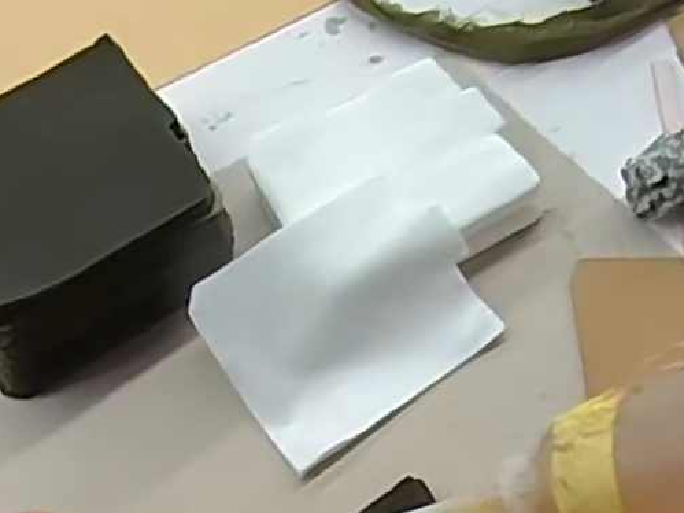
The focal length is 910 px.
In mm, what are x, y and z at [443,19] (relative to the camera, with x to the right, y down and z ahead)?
(63, -147, 565)

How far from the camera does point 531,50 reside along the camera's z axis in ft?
1.798

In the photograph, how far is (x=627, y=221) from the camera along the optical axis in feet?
1.605

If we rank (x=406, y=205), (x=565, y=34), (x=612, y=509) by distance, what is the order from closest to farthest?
1. (x=612, y=509)
2. (x=406, y=205)
3. (x=565, y=34)

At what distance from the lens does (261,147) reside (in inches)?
19.07

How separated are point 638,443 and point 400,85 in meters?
0.265

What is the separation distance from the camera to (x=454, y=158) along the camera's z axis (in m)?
0.476

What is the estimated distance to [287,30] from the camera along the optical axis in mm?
591

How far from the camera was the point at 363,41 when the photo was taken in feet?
1.892

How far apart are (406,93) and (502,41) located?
89mm

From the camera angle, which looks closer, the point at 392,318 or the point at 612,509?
the point at 612,509

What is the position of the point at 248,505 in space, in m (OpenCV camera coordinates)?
(-0.042, 0.112, 0.407)

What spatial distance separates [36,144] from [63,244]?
0.065m

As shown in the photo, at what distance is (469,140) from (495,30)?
10.3 cm

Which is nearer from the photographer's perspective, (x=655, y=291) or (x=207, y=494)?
(x=207, y=494)

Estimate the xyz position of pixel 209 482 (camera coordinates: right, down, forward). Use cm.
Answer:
(-6.1, 10.4, 41.7)

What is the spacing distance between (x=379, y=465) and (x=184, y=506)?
0.090 m

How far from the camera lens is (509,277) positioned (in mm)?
466

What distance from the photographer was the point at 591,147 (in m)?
0.522

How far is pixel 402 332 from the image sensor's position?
1.460 feet

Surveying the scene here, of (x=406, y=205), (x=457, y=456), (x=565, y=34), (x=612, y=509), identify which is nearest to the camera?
(x=612, y=509)

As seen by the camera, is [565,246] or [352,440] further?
[565,246]

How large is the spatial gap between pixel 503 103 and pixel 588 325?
6.04 inches
